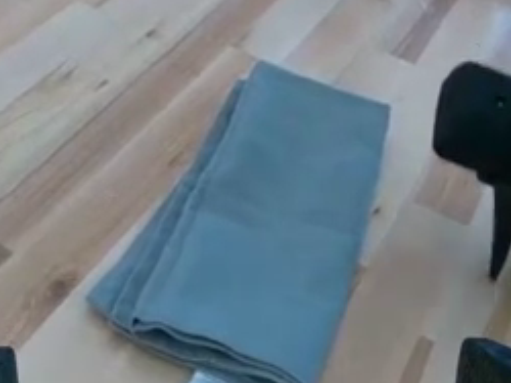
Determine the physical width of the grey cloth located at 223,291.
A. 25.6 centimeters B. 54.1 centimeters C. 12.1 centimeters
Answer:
C
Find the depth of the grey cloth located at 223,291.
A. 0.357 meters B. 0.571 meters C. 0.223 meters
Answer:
A
